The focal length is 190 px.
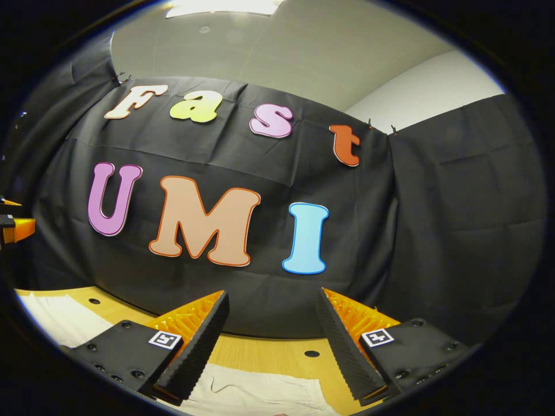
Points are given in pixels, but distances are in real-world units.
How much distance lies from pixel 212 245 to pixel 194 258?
8.3cm

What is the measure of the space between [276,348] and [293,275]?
340 millimetres

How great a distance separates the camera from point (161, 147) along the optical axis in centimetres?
58.7

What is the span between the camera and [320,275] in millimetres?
615

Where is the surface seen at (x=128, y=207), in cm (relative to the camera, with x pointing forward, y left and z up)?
(51.3, 54.6, 0.6)

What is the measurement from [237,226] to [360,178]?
0.62m

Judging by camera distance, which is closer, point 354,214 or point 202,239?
point 202,239

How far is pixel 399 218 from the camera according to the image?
809 millimetres

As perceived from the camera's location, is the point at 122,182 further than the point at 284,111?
No

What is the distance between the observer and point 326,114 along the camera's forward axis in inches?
33.09

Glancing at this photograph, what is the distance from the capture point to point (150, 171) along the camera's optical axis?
55.9 cm

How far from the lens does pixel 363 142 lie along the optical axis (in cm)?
89.3

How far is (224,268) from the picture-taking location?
558 mm

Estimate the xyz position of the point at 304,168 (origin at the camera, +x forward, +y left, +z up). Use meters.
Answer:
(0.707, -0.106, 0.177)

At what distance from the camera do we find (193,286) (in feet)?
1.75

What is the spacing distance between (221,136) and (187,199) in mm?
313

